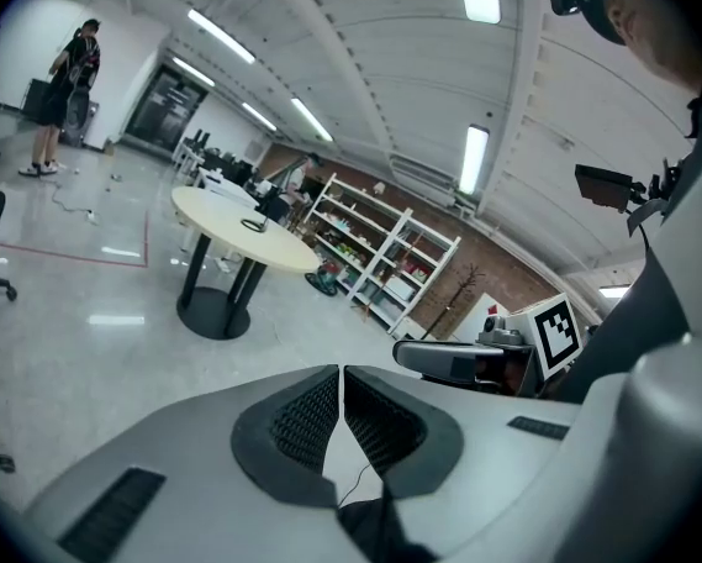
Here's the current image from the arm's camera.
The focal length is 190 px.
Quick one: depth of point (454,158)? Report lengths in cm. Leave out the unit.
229

Find the depth of point (481,152). Report lengths in cm. Leave out the unit.
144

Is the distance from the camera to point (231,284) greater than the distance to point (276,369)?
yep

What depth does the camera see point (389,225) at? Report lengths in cm. Leave out the unit.
385

